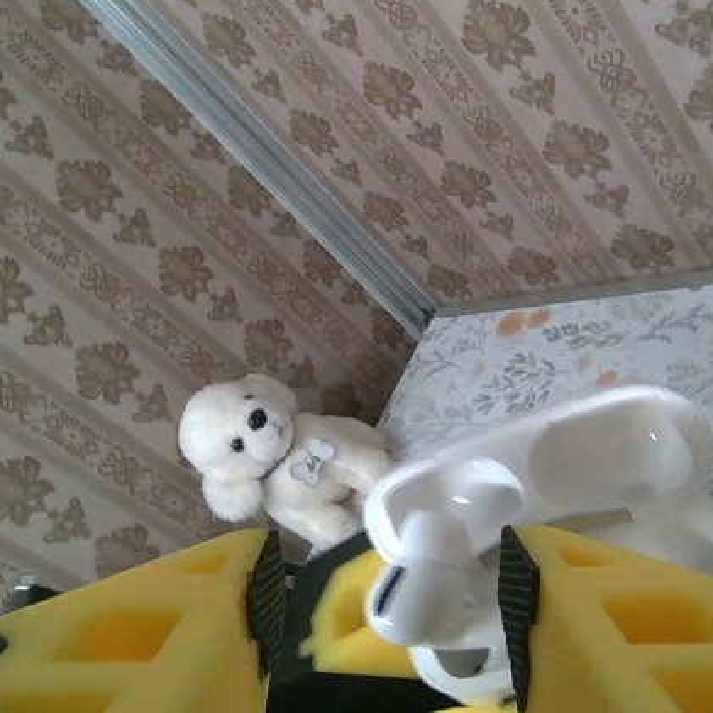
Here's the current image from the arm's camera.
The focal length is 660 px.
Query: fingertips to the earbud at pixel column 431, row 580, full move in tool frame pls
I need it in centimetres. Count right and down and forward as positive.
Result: [0.6, 1.4, 0.8]
